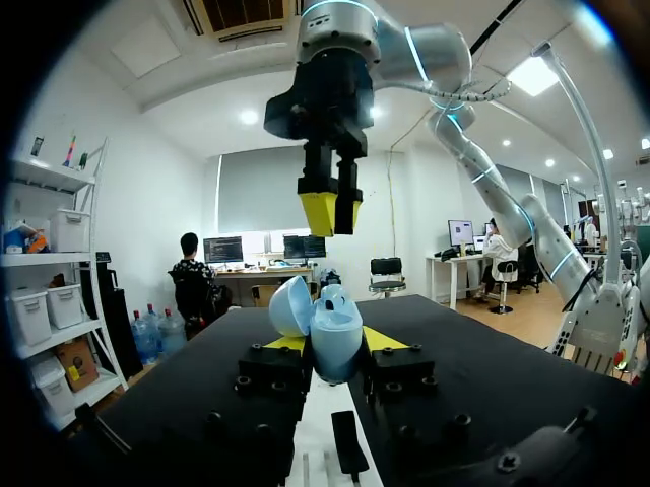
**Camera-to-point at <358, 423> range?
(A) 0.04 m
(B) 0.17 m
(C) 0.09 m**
B

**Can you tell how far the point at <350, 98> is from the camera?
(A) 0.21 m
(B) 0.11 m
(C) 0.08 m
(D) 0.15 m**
D

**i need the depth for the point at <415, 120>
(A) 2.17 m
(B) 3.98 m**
A

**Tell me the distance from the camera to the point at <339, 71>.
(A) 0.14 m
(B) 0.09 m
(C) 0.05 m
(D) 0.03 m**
A

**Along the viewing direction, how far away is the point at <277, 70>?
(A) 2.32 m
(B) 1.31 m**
B

